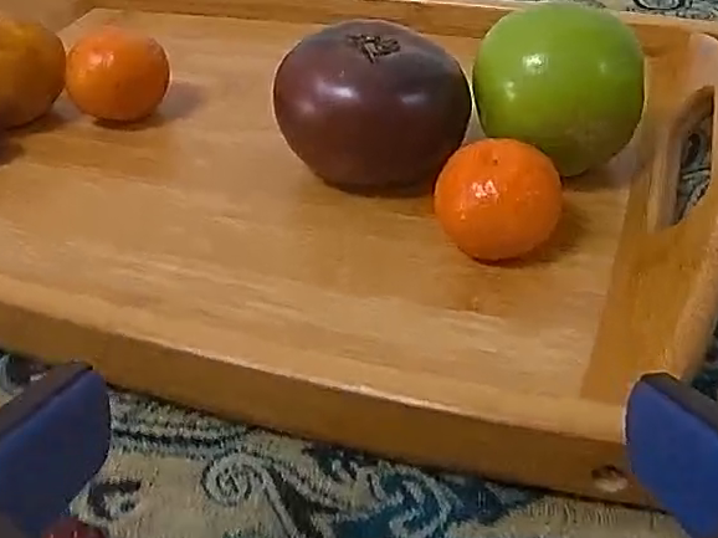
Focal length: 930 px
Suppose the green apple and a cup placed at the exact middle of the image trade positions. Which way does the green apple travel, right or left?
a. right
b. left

b

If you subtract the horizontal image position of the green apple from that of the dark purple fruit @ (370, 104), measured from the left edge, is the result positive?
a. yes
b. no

b

